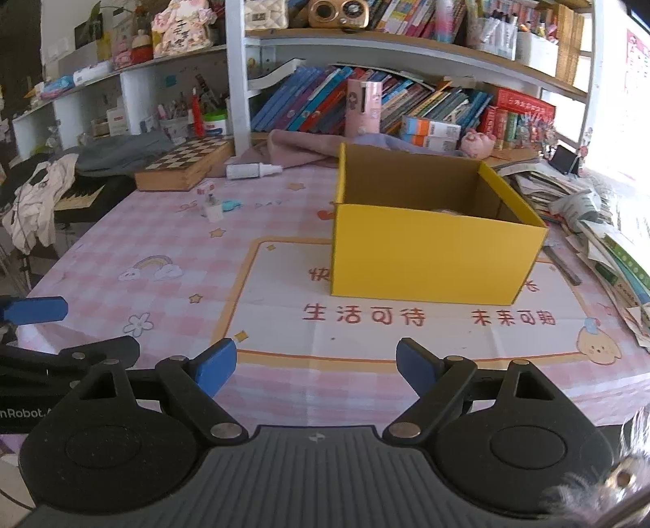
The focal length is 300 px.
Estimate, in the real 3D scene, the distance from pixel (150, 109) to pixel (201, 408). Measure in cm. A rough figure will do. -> About 115 cm, straight-line.
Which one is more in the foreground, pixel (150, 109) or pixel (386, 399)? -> Going with pixel (386, 399).
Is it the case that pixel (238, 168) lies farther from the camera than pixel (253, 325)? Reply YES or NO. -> YES
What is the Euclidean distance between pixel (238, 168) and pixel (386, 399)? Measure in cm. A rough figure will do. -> Around 54 cm, point to point.
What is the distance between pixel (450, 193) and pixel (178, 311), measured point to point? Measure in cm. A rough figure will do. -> Estimated: 45 cm.
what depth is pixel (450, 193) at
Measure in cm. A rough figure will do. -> The camera is 47 cm from pixel (450, 193).
